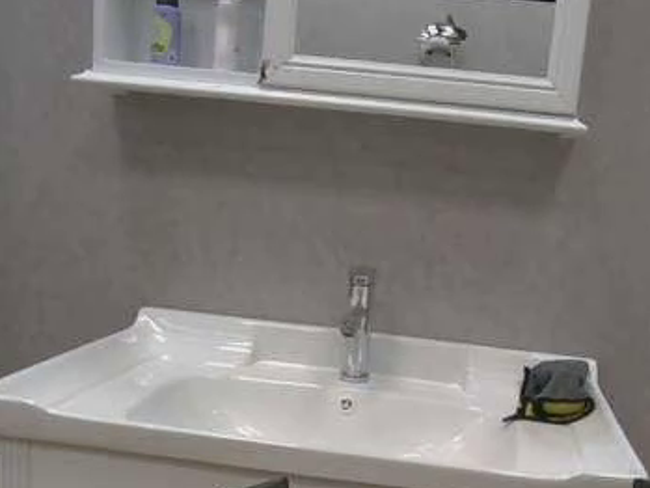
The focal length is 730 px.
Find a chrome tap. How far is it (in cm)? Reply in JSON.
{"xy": [354, 328], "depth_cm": 109.6}
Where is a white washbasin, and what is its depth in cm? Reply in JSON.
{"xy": [185, 386], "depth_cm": 110.6}
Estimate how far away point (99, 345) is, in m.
1.10
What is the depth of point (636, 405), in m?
1.23
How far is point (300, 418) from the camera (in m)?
1.14
